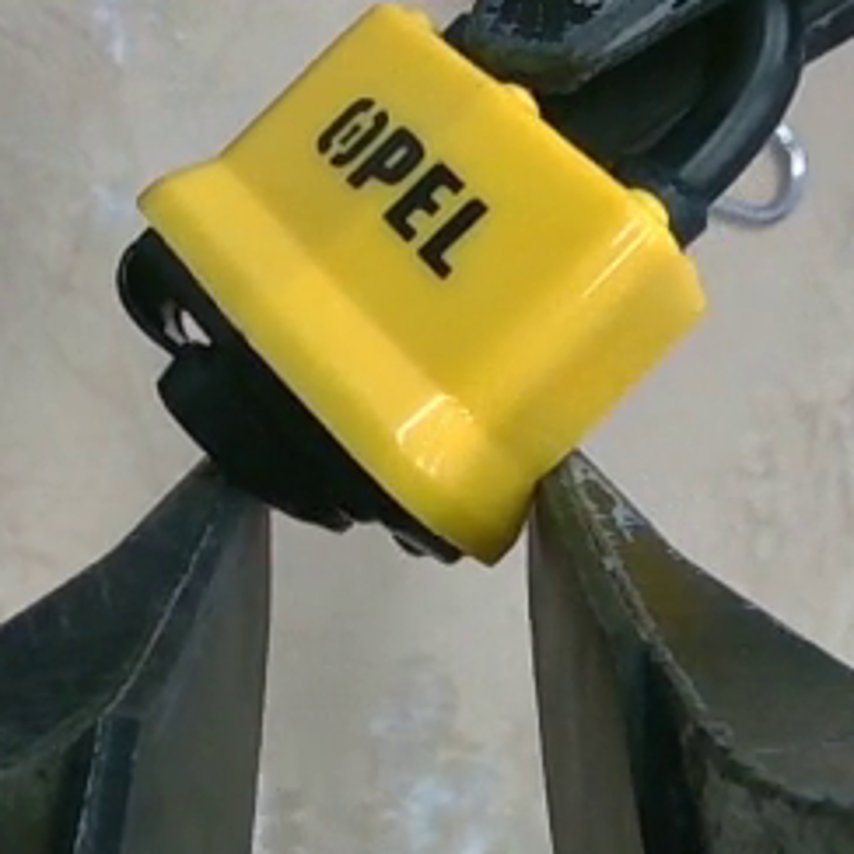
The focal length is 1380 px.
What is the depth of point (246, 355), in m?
0.126
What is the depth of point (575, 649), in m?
0.102
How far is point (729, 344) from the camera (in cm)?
45.8
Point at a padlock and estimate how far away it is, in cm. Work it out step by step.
Location: (400, 299)
Edges: (275, 506), (518, 88)
Size in pixels = sqrt((518 - 275)^2 + (506 - 88)^2) = 484 px
Real size: about 4.5 cm
Distance from the camera = focal length * real size / size in pixels = 1380 * 4.5 / 484 = 12.8 cm
